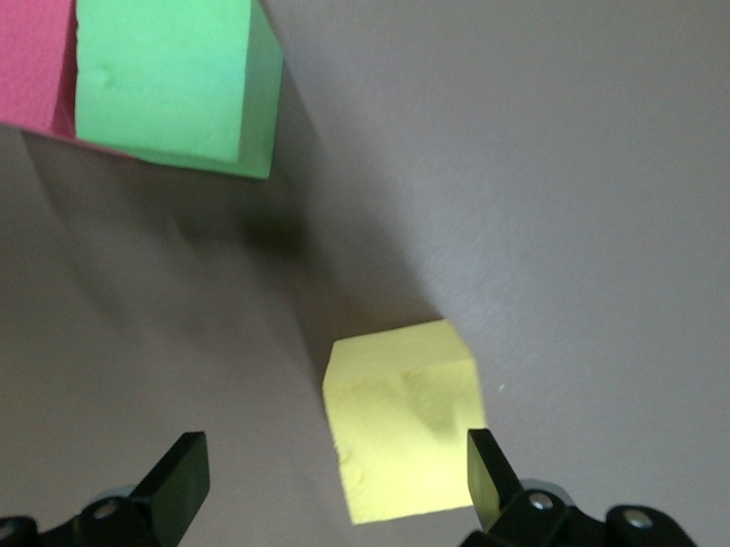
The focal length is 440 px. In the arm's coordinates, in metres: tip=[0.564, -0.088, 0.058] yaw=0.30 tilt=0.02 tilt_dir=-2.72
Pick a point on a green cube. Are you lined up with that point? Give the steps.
Green cube: pixel (171, 80)
Spot straight below the gripper: (338, 435)
Gap right in the picture ≈ -0.055 m
Gap up in the picture ≈ 0.128 m
Picture right, in the arm's axes = (cos(yaw), sin(yaw)) = (cos(0.30), sin(0.30)) = (0.955, 0.296)
Picture up, in the arm's axes = (-sin(yaw), cos(yaw)) = (-0.296, 0.955)
Move = gap right * picture right + gap up * picture up = -0.055 * (0.955, 0.296) + 0.128 * (-0.296, 0.955) = (-0.090, 0.106) m
New position = tip + move = (0.564, -0.088) + (-0.090, 0.106) = (0.474, 0.018) m
Length of the move = sqrt((-0.090)^2 + 0.106^2) = 0.139 m
Lined up (within 0.02 m)? 0.139 >= 0.02, so no
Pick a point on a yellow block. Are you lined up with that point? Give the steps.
Yellow block: pixel (399, 416)
Spot straight below the gripper: (338, 435)
Gap right in the picture ≈ 0.023 m
Gap up in the picture ≈ 0.009 m
Picture right, in the arm's axes = (cos(yaw), sin(yaw)) = (cos(0.30), sin(0.30)) = (0.955, 0.296)
Picture up, in the arm's axes = (-sin(yaw), cos(yaw)) = (-0.296, 0.955)
Move = gap right * picture right + gap up * picture up = 0.023 * (0.955, 0.296) + 0.009 * (-0.296, 0.955) = (0.019, 0.015) m
New position = tip + move = (0.564, -0.088) + (0.019, 0.015) = (0.583, -0.073) m
Length of the move = sqrt(0.019^2 + 0.015^2) = 0.024 m
Lined up (within 0.02 m)? 0.024 >= 0.02, so no
